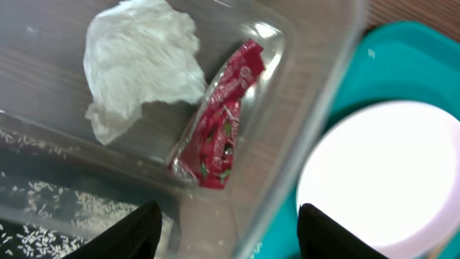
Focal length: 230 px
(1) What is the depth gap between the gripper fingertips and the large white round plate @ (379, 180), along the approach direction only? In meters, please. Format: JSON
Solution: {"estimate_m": 0.131}
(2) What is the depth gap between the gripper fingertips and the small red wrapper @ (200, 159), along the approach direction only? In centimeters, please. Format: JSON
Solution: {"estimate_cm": 10.8}
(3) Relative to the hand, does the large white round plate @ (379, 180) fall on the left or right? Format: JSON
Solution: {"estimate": "right"}
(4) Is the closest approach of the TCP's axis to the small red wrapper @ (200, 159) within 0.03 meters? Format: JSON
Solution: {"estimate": false}
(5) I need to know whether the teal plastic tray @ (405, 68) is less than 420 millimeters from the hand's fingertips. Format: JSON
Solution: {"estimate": true}
